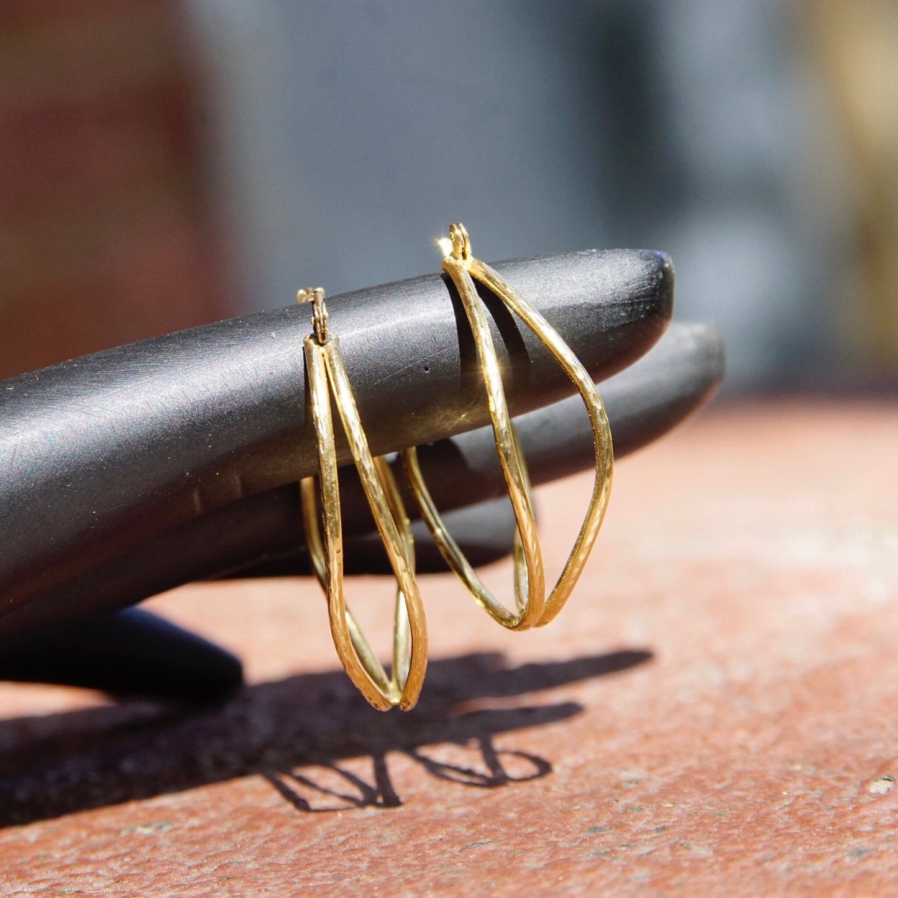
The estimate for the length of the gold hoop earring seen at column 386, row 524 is 0.04 metres.
